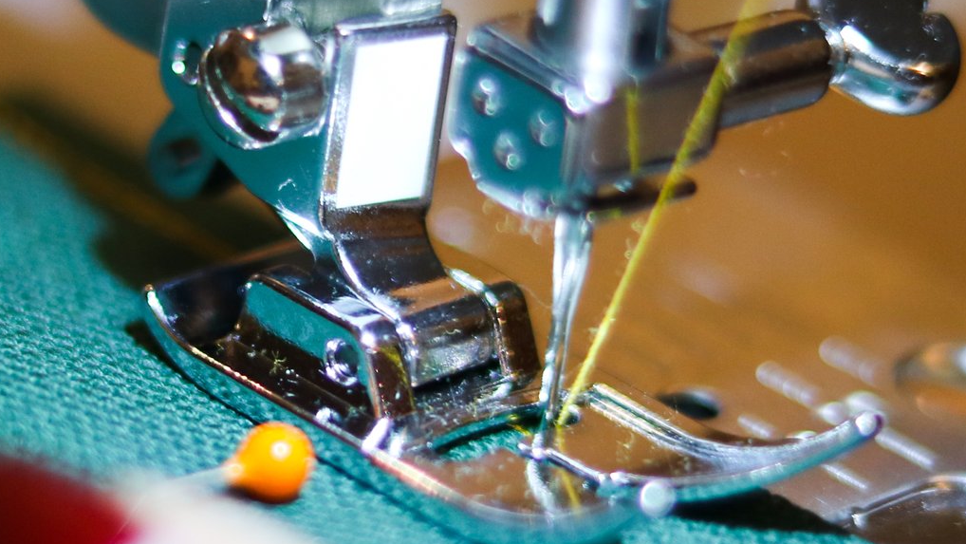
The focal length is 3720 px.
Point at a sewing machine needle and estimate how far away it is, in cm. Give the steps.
Pixel: (563, 314)
Opposite edges: (546, 449), (574, 213)
Apparent span = √((574 - 546)² + (449 - 213)²) = 238 px
Actual span ≈ 1.1 cm
Depth = focal length × actual span / apparent span = 3720 × 1.1 / 238 = 17.2 cm
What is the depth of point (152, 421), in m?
0.172
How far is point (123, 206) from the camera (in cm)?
19.4
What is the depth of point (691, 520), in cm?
17.0
